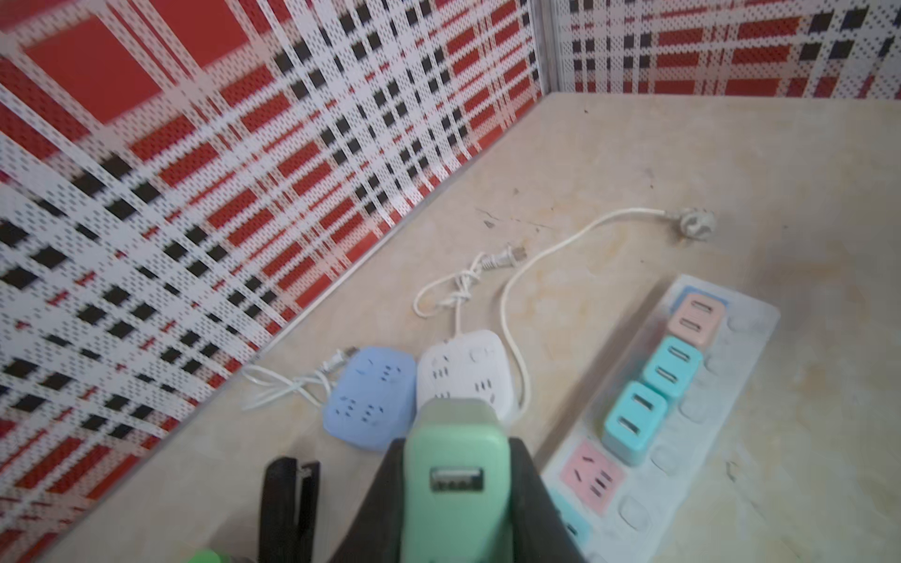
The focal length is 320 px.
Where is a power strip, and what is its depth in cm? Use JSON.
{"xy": [617, 501], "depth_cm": 22.0}
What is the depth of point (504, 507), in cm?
7.4
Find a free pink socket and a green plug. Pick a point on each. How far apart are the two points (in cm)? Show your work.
Free pink socket: at (592, 475), depth ≈ 23.3 cm
Green plug: at (458, 446), depth ≈ 7.5 cm
Offset in the image plane ≈ 14.0 cm
Depth offset = 23.3 - 7.5 = 15.8 cm
Total distance = sqrt(offset in the image plane^2 + depth offset^2) = sqrt(14.0^2 + 15.8^2) = 21.1 cm
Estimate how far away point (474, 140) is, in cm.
69.0
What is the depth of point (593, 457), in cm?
24.0
